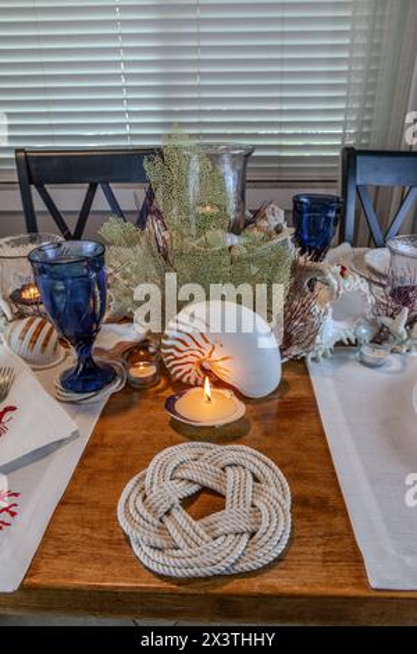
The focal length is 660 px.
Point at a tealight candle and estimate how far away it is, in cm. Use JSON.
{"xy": [206, 405], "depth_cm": 78.1}
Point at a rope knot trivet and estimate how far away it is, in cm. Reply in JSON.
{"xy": [214, 532], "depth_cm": 62.6}
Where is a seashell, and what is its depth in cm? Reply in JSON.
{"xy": [223, 347], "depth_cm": 79.0}
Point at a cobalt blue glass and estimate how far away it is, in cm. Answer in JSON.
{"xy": [75, 305], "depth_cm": 79.8}
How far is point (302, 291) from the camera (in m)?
0.879
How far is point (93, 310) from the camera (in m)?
0.816
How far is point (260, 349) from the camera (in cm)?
78.7
